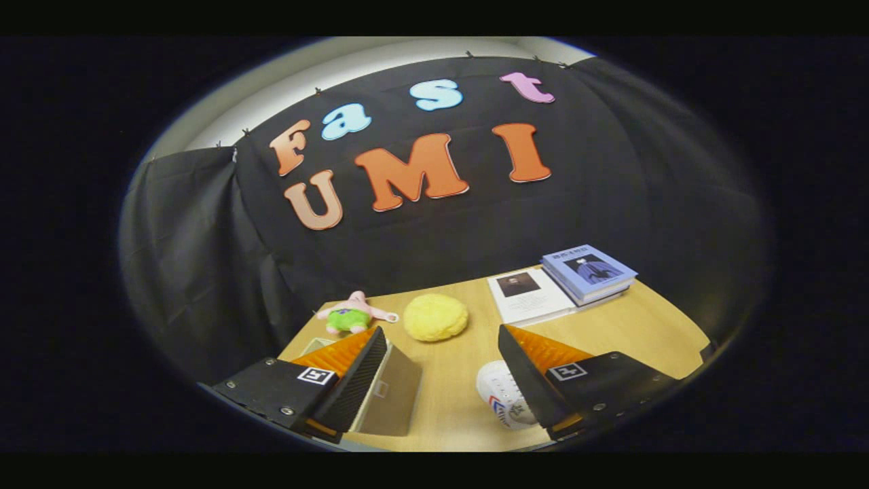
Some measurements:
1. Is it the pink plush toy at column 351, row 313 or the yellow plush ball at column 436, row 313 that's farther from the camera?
The pink plush toy is the farther one.
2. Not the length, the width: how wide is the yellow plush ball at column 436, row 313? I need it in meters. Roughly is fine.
It measures about 0.16 m.
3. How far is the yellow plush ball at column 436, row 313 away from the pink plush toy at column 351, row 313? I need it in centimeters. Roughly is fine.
26 cm or so.
